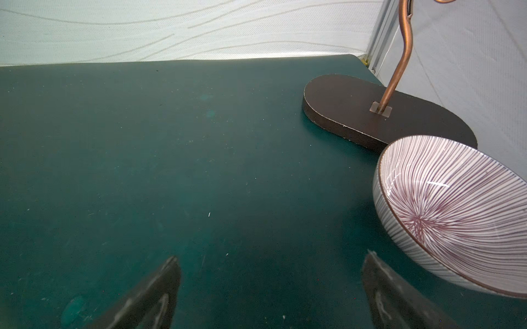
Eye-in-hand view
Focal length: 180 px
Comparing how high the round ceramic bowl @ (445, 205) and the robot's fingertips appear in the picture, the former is higher.
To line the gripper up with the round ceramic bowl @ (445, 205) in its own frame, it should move 16.2 cm to the right and 2.3 cm down.
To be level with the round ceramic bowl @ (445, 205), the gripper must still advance 7.5 cm.
